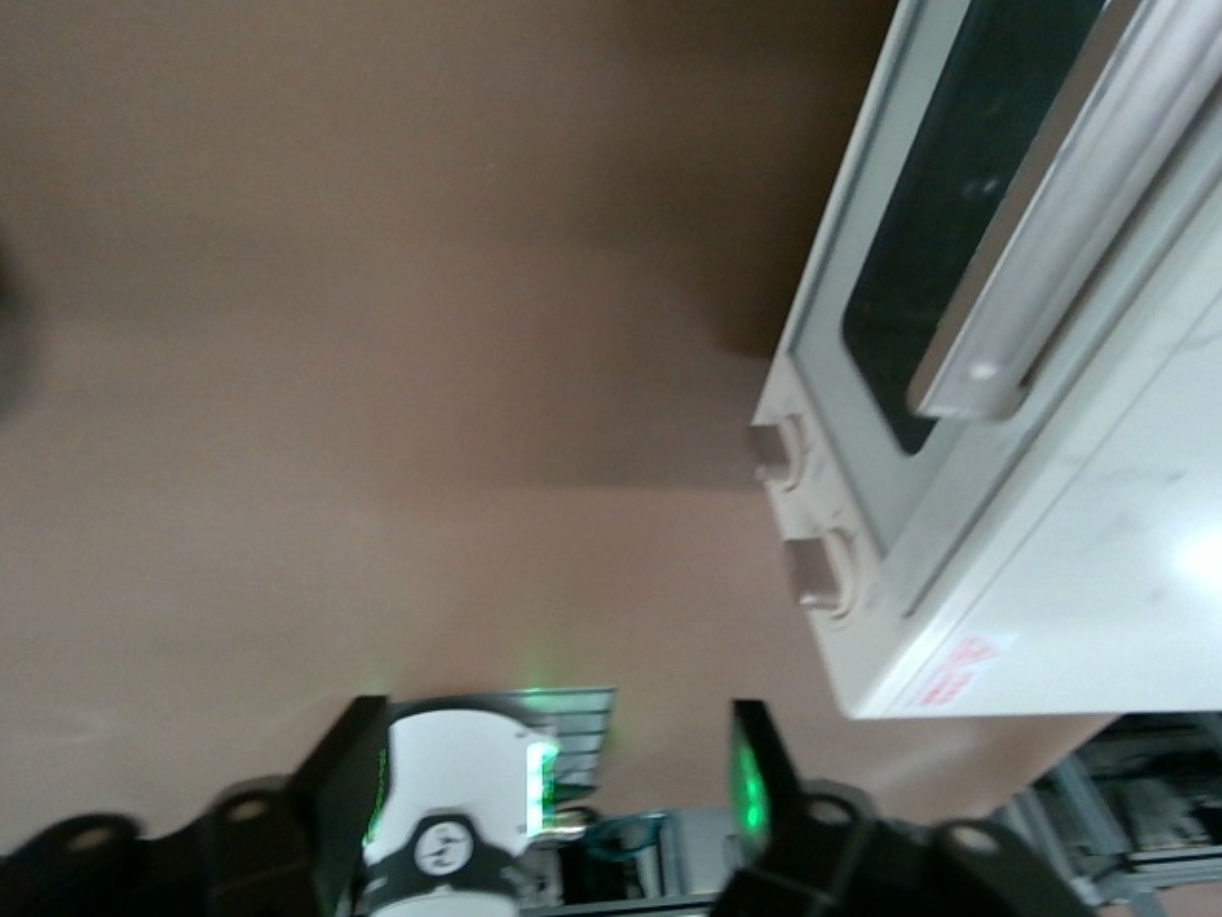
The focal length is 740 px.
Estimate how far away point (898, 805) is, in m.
0.964
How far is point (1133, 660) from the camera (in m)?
0.277
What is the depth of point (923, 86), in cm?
27.8
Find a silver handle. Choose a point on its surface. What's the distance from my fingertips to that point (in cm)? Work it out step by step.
Where the fingertips would meet: at (573, 712), depth ≈ 15.5 cm
Silver handle: at (1148, 67), depth ≈ 14.1 cm
Forward = object depth − fingertip depth = 14.1 − 15.5 = -1.4 cm
Right of the fingertips ≈ 11.2 cm
Down from the fingertips ≈ -12.9 cm
Distance = √(forward² + right² + down²) = √((-1.4)² + 11.2² + (-12.9)²) = 17.1 cm
